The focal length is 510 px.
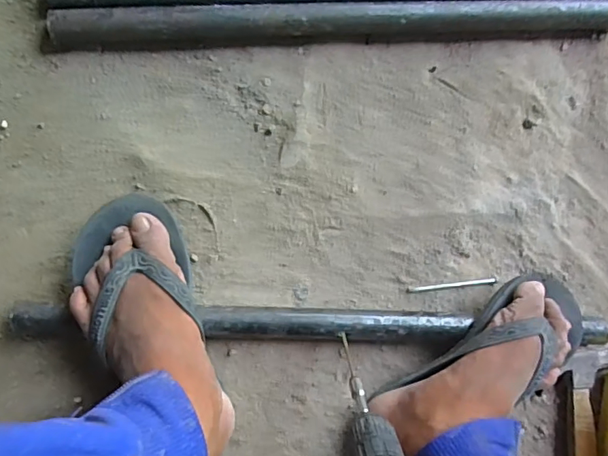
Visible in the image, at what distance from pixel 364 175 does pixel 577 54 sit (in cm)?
28.6

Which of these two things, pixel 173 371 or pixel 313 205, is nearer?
pixel 173 371

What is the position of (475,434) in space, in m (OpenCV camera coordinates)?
(0.142, 0.171, 0.425)

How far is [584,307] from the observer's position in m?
0.577

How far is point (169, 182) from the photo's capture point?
0.509m

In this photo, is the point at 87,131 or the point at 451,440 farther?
the point at 87,131

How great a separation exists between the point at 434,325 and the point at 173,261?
0.261 metres

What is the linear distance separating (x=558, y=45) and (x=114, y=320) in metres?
0.554

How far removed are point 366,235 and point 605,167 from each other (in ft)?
0.938

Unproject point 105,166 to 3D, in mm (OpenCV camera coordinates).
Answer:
(-198, -61, 505)

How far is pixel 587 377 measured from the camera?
0.545 metres

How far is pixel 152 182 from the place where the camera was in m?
0.507

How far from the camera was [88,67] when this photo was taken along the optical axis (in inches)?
20.18

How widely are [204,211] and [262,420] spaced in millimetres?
221

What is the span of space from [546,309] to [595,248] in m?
0.133

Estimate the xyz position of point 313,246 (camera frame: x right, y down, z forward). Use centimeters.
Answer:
(1.0, 2.0, 53.2)

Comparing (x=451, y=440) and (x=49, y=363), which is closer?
(x=451, y=440)

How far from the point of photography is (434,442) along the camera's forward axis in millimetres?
426

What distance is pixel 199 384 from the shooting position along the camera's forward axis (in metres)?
0.412

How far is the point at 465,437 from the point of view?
1.386ft

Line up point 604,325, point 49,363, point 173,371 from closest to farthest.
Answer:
1. point 173,371
2. point 49,363
3. point 604,325

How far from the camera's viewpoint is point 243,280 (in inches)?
20.37

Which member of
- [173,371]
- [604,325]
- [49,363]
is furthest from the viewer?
[604,325]
